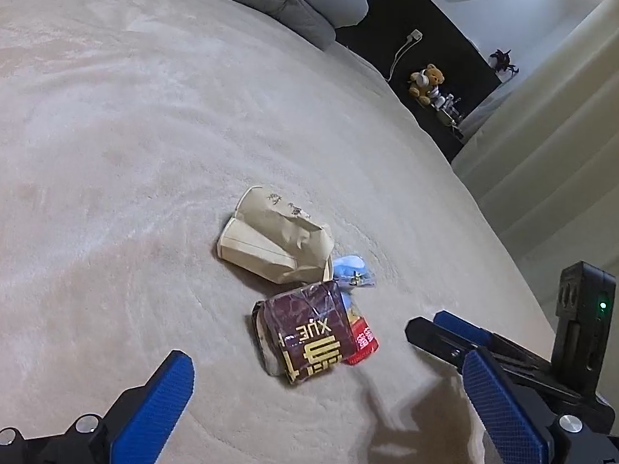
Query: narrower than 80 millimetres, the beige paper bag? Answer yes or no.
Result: yes
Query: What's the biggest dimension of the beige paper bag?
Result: Approximately 84 millimetres.
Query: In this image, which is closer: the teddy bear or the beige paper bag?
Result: That's the beige paper bag.
